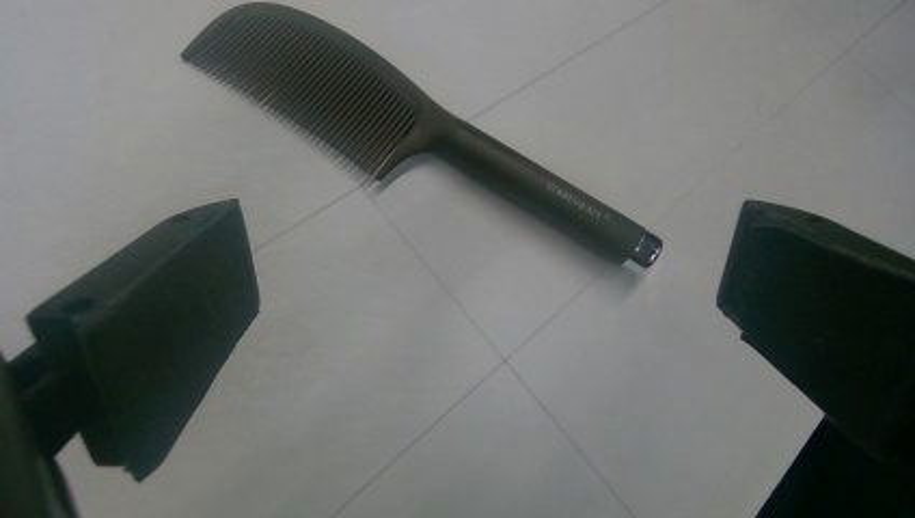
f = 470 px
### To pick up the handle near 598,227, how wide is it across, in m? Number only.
0.017

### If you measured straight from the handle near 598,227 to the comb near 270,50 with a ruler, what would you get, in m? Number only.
0.161

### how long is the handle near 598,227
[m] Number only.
0.098

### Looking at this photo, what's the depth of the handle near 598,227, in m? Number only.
0.188

